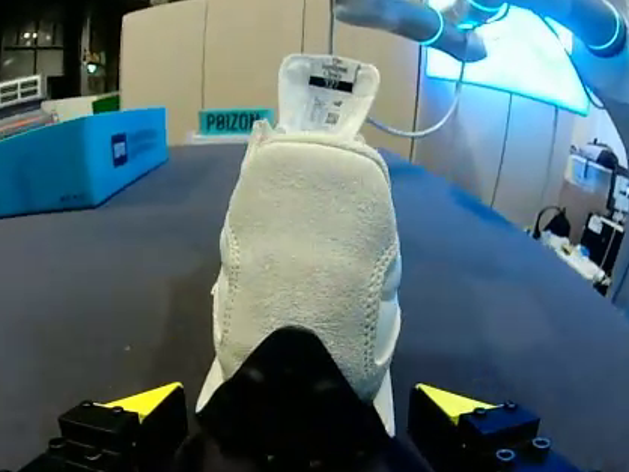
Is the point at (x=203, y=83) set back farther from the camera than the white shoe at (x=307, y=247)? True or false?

True.

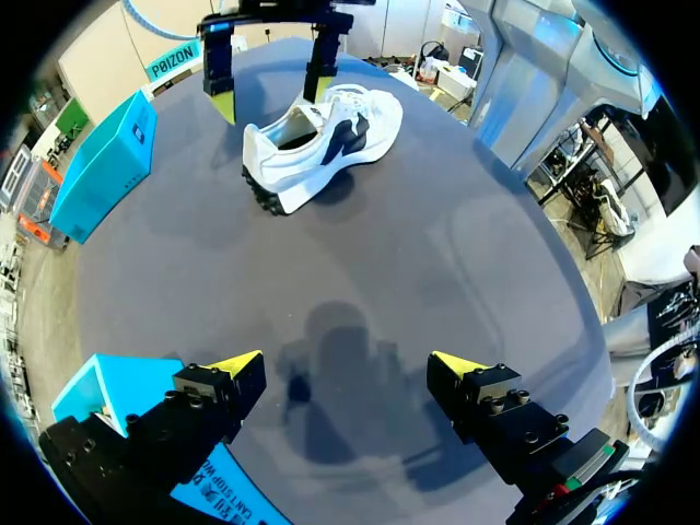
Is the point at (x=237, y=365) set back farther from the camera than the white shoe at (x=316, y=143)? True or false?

False.

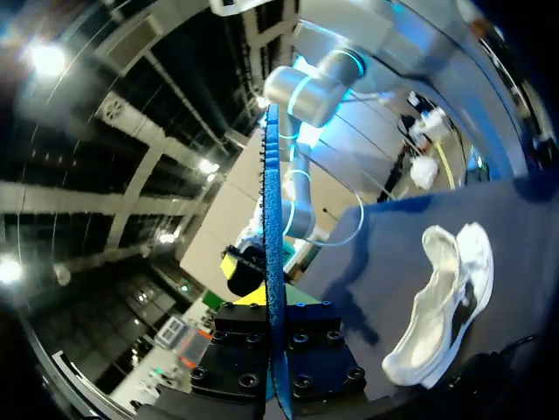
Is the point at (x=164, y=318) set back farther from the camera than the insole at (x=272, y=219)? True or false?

True.

